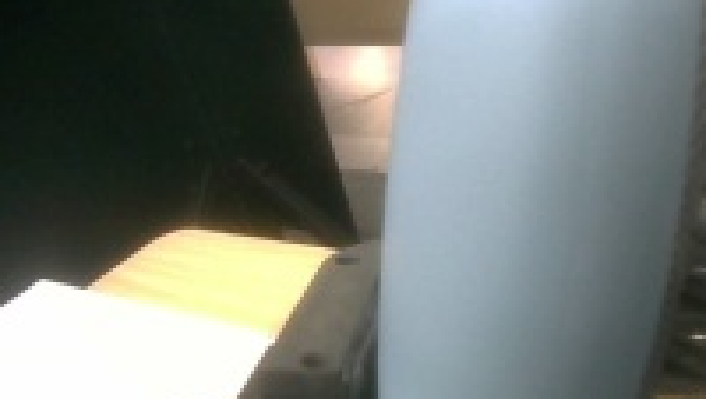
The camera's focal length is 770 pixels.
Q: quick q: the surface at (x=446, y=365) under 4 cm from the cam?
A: Nope
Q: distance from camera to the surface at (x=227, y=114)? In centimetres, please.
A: Approximately 144.6 cm
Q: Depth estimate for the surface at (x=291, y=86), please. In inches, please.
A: Approximately 53.4 in
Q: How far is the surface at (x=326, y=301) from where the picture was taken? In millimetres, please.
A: Approximately 91 mm
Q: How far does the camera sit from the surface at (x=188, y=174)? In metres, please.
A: Approximately 1.515 m
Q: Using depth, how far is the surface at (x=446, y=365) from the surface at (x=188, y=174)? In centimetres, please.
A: Approximately 148.6 cm
